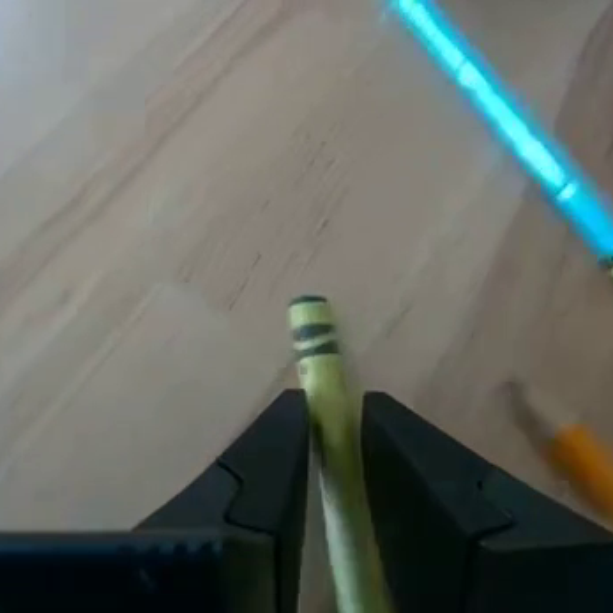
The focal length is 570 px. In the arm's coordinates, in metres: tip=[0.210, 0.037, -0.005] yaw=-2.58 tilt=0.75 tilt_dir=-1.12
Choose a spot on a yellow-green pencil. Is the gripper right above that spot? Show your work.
Yellow-green pencil: pixel (324, 398)
Where the gripper would land: (343, 423)
Error right in the picture ~ -0.004 m
Error up in the picture ~ 0.005 m
Picture right, in the arm's axes = (cos(yaw), sin(yaw)) = (cos(-2.58), sin(-2.58)) = (-0.846, -0.533)
Picture up, in the arm's axes = (-sin(yaw), cos(yaw)) = (0.533, -0.846)
Move = error right * picture right + error up * picture up = -0.004 * (-0.846, -0.533) + 0.005 * (0.533, -0.846) = (0.006, -0.002) m
New position = tip + move = (0.210, 0.037) + (0.006, -0.002) = (0.216, 0.035) m
Length of the move = sqrt(0.006**2 + (-0.002)**2) = 0.006 m
Lined up (within 0.02 m)? 0.006 < 0.02, so yes
